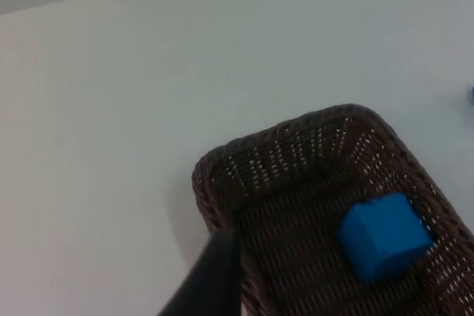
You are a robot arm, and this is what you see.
The small blue cube at pixel 381,235 is the target; the vertical direction the basket at pixel 283,184 needs to travel in the image is down.
Moving the basket at pixel 283,184 over to the small blue cube at pixel 381,235 requires a horizontal shift in the frame to the right.
